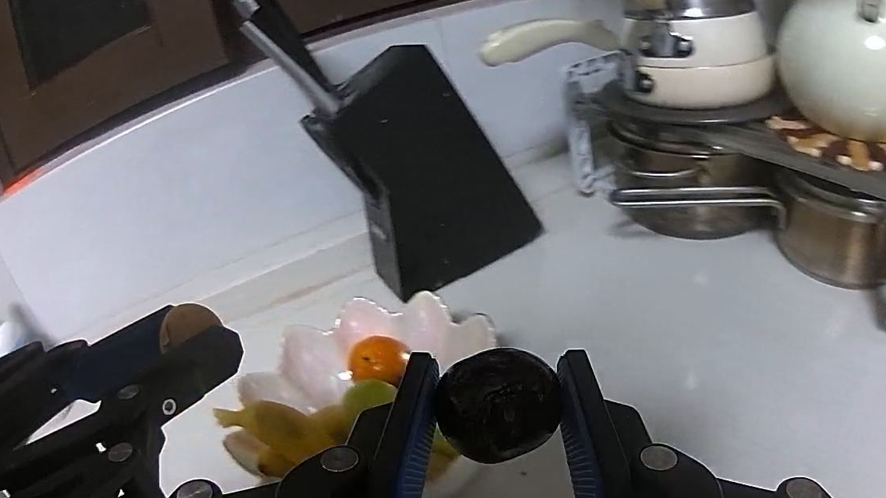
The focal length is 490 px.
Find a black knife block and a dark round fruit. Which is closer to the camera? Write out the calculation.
Black knife block: at (446, 211), depth ≈ 45.8 cm
Dark round fruit: at (499, 402), depth ≈ 10.4 cm
Depths: 10.4 < 45.8
Closer: dark round fruit
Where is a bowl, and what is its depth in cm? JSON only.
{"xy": [313, 377], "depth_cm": 35.4}
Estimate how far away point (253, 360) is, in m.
0.437
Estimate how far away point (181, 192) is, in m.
0.438
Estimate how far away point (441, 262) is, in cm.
47.6
